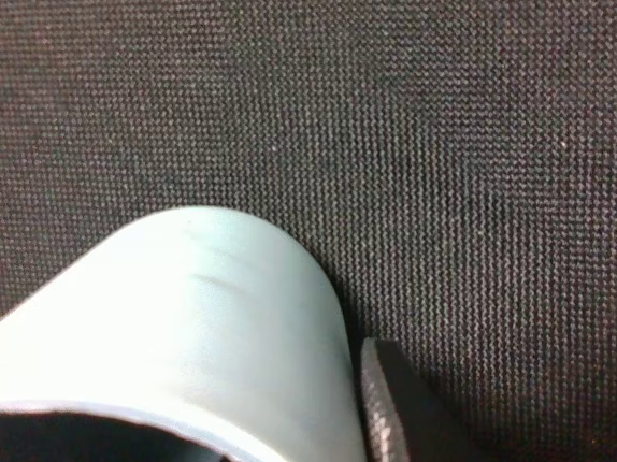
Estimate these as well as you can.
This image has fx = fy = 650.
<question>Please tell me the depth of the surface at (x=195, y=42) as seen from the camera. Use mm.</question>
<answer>163 mm.</answer>
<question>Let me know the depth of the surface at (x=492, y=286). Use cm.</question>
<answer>15.8 cm.</answer>
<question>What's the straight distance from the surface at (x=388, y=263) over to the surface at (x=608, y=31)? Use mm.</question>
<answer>71 mm.</answer>
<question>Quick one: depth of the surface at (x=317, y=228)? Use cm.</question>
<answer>16.5 cm.</answer>
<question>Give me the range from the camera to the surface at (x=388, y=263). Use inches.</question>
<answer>6.4 in.</answer>
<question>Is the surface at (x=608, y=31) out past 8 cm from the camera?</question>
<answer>Yes.</answer>
